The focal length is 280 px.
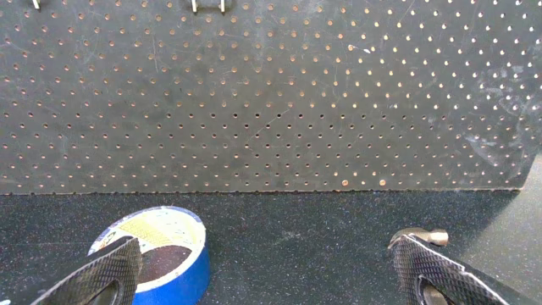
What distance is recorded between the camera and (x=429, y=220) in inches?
12.91

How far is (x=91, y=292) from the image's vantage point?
0.070m

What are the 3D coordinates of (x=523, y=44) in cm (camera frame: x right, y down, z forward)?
(28.3, -12.3, 30.8)

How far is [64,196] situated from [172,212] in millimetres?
191

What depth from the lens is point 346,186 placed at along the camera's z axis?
369 millimetres

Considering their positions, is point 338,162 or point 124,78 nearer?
point 124,78

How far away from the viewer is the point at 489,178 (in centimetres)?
37.6

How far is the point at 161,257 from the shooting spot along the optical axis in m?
0.273

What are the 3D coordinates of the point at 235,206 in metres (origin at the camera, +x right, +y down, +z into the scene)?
(-0.041, 0.063, 0.342)

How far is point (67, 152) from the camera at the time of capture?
0.331 metres

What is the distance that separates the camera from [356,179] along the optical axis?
365 millimetres

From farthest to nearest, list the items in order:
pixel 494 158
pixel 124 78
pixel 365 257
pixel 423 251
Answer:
pixel 494 158 → pixel 124 78 → pixel 365 257 → pixel 423 251

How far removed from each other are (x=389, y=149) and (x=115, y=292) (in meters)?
0.338

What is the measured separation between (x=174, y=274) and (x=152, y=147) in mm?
171

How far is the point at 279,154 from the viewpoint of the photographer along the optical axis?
13.62 inches

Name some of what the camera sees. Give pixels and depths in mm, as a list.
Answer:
- tape (156, 246): 282 mm

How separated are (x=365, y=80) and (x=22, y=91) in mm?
380
